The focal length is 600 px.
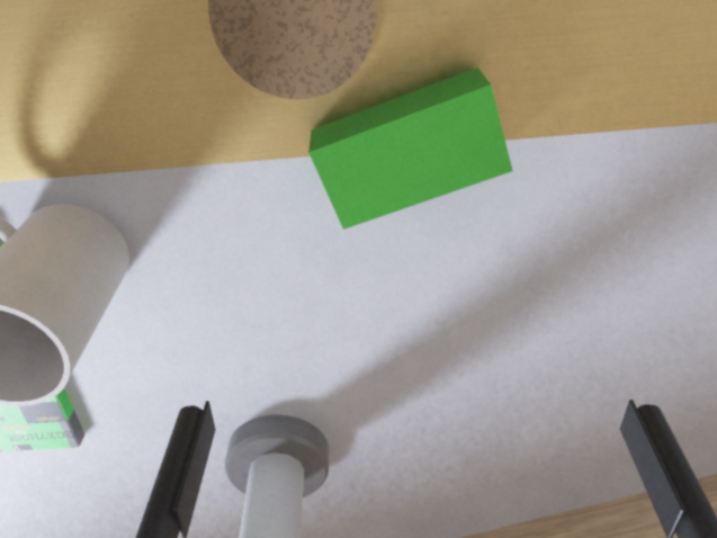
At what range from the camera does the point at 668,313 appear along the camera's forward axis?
0.46 metres

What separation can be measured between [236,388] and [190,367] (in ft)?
0.14

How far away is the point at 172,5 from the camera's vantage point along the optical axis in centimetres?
33.3

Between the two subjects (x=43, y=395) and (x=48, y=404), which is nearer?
(x=43, y=395)

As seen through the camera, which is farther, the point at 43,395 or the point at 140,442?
the point at 140,442

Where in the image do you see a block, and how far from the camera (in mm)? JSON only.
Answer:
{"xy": [411, 149], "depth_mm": 344}

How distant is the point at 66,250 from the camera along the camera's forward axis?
35.9 centimetres

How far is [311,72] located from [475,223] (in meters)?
0.15

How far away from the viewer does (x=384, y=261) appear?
1.415ft

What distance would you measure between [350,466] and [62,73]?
1.288 feet

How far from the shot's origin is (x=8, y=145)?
0.37 metres

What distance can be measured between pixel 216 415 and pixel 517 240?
0.943 ft

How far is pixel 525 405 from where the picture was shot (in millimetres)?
514

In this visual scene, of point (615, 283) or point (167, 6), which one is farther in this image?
point (615, 283)

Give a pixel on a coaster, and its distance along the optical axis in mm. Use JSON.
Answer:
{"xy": [294, 42], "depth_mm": 342}

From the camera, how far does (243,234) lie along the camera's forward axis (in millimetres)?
416

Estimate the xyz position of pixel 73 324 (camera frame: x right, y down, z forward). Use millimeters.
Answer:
(-158, 31, 333)

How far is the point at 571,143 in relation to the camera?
0.39m

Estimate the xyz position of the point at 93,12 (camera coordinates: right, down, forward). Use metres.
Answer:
(-0.147, -0.142, 0.334)

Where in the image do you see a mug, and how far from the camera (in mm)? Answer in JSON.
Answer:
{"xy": [54, 294], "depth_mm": 330}
